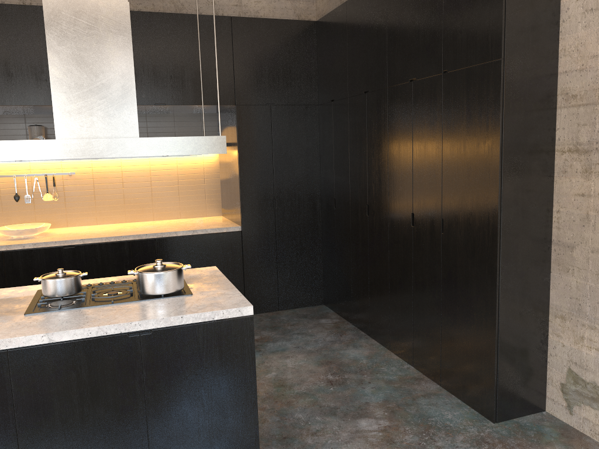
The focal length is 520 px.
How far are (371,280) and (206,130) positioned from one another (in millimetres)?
2782

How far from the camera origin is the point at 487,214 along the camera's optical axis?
3.10 meters

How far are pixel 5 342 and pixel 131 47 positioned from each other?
1.46 meters

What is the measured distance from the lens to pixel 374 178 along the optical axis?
442cm

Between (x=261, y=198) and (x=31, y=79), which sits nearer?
(x=31, y=79)

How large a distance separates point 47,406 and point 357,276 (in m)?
3.08

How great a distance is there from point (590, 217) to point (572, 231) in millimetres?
148

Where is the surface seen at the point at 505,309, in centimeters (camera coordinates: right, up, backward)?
(124, -51, -311)

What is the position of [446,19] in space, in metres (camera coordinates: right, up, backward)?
(0.94, 1.32, -3.33)

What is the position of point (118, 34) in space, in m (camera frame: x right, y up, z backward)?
(-0.86, 0.91, -2.48)

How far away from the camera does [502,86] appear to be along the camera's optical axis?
2.91m

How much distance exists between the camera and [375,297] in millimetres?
4567

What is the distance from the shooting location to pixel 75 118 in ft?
8.07

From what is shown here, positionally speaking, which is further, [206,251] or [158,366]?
[206,251]

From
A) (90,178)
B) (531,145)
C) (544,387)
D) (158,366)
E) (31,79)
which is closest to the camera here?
(158,366)

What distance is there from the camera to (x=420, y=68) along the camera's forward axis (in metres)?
3.63

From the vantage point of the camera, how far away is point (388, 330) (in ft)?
14.4

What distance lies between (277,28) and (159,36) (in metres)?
1.17

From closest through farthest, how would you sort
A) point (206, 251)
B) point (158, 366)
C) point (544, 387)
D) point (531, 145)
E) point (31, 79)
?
1. point (158, 366)
2. point (531, 145)
3. point (544, 387)
4. point (31, 79)
5. point (206, 251)

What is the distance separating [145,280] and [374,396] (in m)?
1.82

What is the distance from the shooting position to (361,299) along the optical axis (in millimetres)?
4833

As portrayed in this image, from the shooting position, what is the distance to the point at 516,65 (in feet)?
9.58
